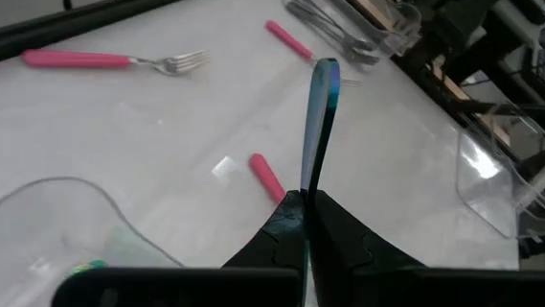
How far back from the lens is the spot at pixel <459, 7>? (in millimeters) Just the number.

619

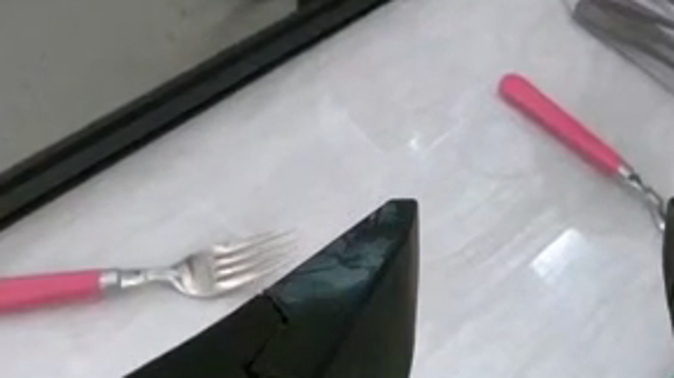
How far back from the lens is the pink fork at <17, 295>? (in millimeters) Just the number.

405

